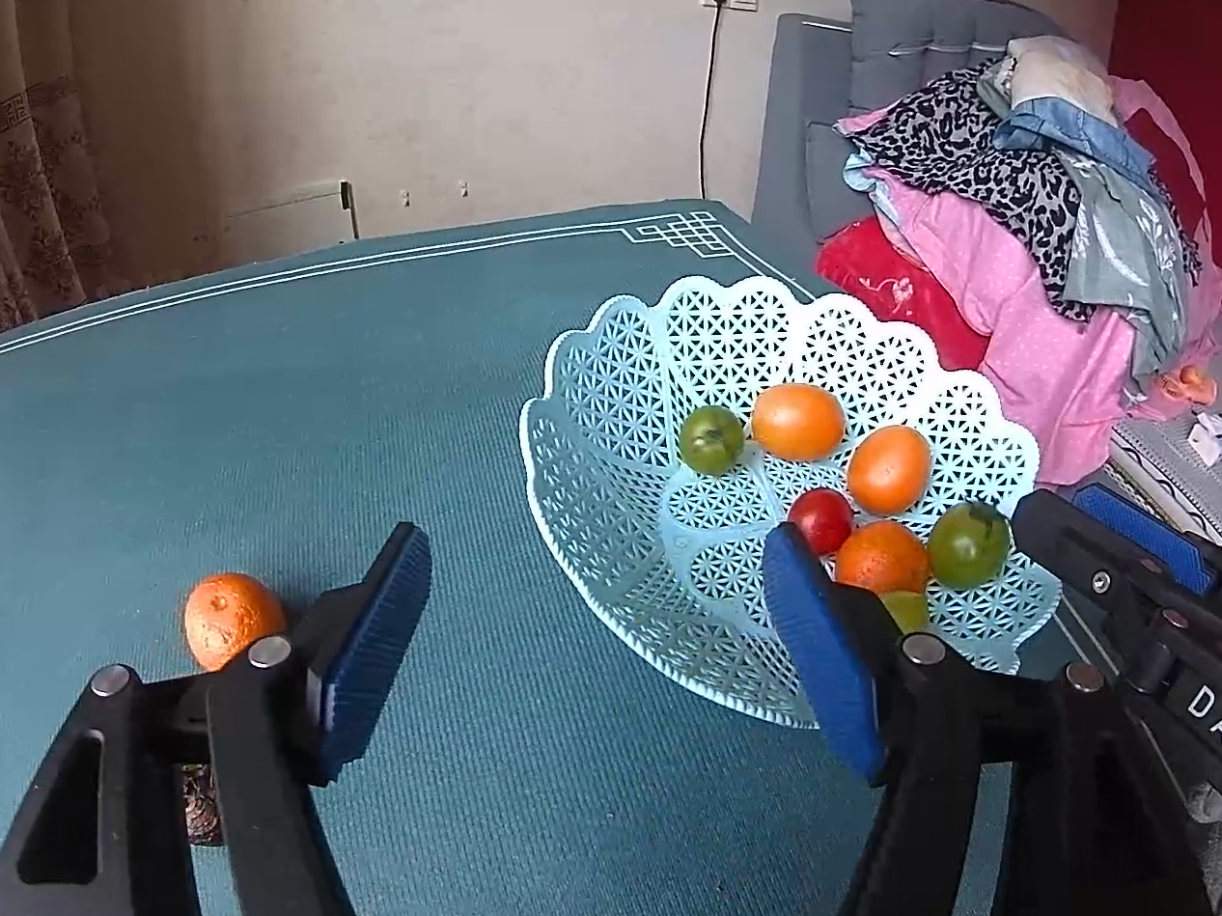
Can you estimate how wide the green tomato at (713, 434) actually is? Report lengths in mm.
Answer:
approx. 27 mm
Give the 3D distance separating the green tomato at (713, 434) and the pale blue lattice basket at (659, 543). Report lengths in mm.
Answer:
approx. 50 mm
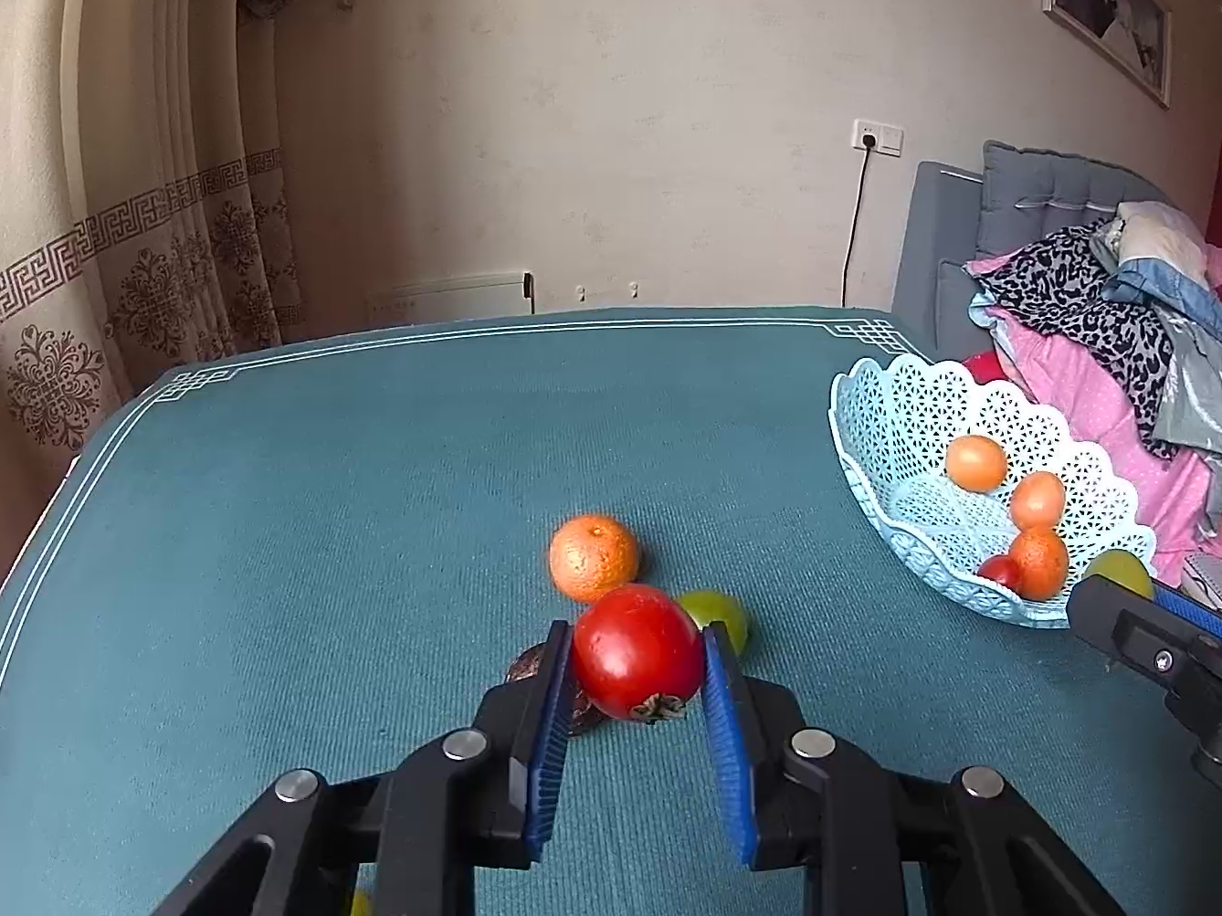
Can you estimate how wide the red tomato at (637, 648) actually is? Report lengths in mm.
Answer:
approx. 27 mm
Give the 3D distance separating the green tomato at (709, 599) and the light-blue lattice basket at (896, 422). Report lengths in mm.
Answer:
approx. 202 mm
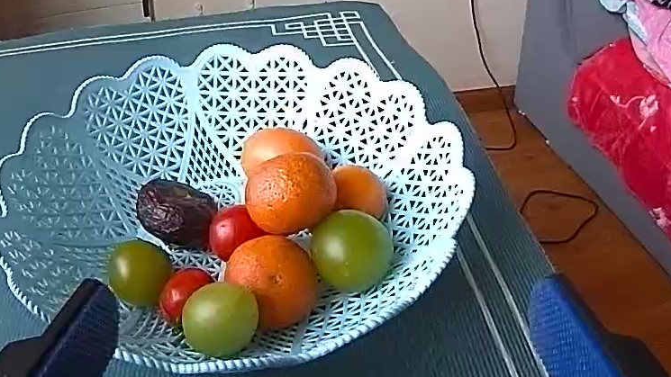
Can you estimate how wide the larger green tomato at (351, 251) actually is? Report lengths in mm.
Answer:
approx. 34 mm
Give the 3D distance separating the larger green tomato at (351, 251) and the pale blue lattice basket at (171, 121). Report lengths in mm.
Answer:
approx. 152 mm
